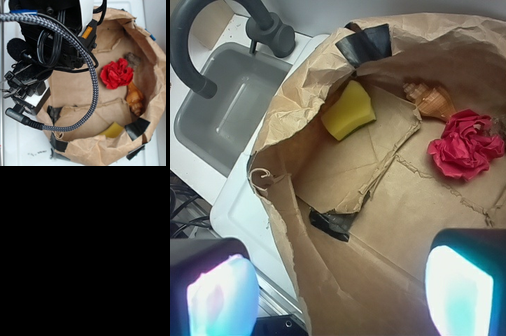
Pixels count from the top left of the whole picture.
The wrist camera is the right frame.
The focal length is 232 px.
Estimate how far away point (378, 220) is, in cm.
23.2
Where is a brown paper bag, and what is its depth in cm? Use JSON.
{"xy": [290, 105], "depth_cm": 17.3}
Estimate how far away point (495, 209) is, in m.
0.20
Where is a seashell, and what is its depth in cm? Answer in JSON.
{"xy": [431, 100], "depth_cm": 21.6}
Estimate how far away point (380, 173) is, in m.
0.23
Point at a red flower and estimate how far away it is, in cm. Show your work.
Position in the image: (464, 145)
Edges: (435, 165), (488, 130)
Size in the image = √((488 - 435)² + (165 - 130)²) = 64 px
Physical size ≈ 5.4 cm
Depth = focal length · physical size / size in the image = 232 · 5.4 / 64 = 19.6 cm
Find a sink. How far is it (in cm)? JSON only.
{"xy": [226, 116], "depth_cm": 42.6}
